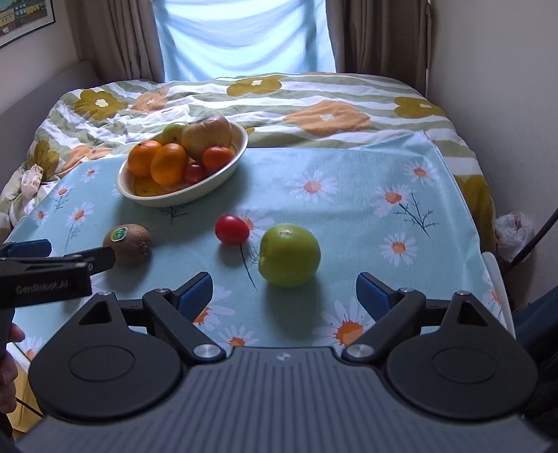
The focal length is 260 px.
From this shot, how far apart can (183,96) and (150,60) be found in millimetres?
674

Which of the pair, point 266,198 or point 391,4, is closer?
point 266,198

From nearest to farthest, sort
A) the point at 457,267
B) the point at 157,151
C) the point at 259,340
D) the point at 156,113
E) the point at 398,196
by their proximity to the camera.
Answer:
the point at 259,340 → the point at 457,267 → the point at 398,196 → the point at 157,151 → the point at 156,113

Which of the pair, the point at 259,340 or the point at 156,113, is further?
the point at 156,113

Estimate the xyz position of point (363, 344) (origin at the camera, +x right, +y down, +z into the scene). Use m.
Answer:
(0.022, 0.034, 0.060)

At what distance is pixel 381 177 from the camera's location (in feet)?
1.04

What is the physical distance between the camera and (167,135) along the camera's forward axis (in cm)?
36.3

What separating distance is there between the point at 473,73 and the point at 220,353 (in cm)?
116.7

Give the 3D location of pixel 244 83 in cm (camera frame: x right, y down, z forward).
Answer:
(-17.7, -62.2, 112.2)

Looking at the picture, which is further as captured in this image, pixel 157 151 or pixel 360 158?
pixel 360 158

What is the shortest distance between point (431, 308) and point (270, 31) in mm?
1681

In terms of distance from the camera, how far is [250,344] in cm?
18.9

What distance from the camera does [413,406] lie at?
36 millimetres

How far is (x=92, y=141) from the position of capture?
95.0cm

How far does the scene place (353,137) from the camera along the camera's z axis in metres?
0.73

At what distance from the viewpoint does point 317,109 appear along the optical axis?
2.861 feet

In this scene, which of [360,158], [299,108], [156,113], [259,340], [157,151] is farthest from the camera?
[156,113]

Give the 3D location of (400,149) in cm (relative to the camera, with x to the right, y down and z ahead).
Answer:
(18.7, -10.2, 37.3)

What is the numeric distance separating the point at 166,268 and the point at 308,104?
85.4cm

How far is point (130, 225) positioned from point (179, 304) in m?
0.20

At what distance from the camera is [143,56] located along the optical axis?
130.8 centimetres

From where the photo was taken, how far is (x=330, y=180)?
322mm

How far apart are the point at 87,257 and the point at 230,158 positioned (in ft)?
0.69
